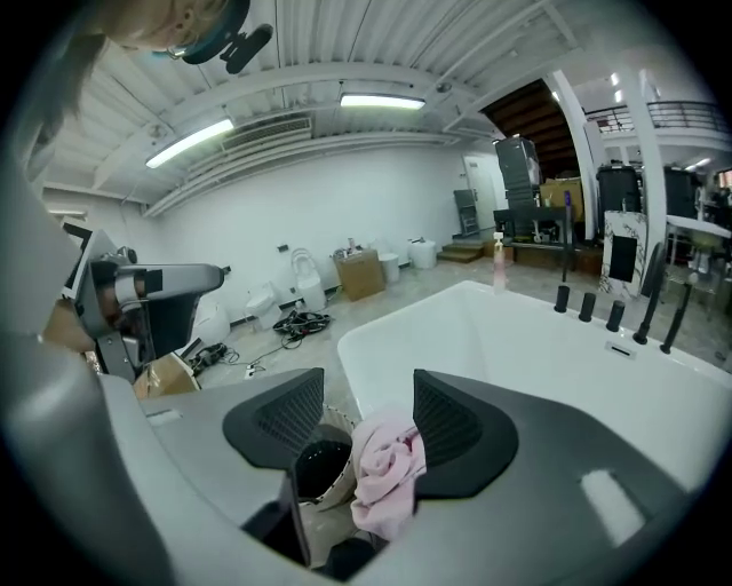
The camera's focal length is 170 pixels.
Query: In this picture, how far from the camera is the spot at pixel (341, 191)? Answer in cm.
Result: The camera is 280.4 centimetres from the spot at pixel (341, 191).
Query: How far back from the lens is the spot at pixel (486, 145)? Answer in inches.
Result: About 138.9 inches from the camera.
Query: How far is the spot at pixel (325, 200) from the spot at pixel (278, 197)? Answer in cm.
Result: Roughly 80.0 centimetres in a straight line.
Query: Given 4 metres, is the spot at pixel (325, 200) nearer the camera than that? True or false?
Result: true
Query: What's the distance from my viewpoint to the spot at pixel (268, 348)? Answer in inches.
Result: That's 69.6 inches.
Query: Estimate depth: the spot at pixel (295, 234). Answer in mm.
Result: 2745 millimetres or so.
